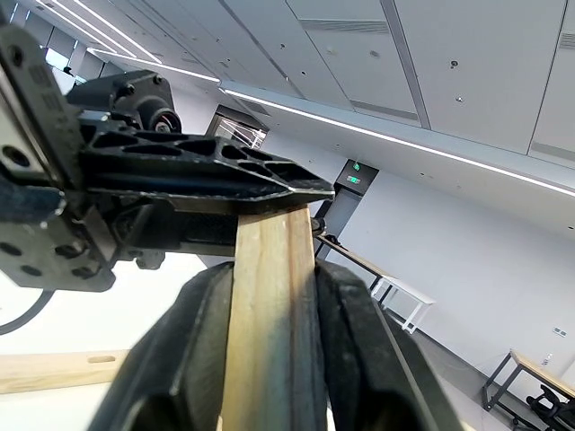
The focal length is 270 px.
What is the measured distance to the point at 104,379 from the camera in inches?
12.70

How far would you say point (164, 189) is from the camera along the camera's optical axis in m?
0.095

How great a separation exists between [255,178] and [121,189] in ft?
0.153

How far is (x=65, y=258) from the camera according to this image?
0.306ft

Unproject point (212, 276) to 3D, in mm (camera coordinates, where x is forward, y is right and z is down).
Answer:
(82, -22, 12)

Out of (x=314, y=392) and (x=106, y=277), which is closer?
(x=314, y=392)

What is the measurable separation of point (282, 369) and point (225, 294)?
0.089 ft

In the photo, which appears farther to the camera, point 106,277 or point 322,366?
point 106,277

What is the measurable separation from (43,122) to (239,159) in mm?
62

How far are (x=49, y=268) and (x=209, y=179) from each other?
64mm

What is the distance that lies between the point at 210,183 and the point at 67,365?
35.7cm

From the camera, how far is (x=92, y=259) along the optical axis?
0.099m

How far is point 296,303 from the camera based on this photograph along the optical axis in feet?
0.284

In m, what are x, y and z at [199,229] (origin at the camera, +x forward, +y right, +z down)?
(0.126, -0.039, -0.003)

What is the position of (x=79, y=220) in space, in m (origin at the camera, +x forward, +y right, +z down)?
(0.092, -0.069, -0.005)

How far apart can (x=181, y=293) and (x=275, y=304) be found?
29 millimetres

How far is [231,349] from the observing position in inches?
3.10

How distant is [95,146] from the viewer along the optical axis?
0.098 m

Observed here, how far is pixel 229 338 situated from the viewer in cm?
8.0

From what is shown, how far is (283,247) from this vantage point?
9.5 cm
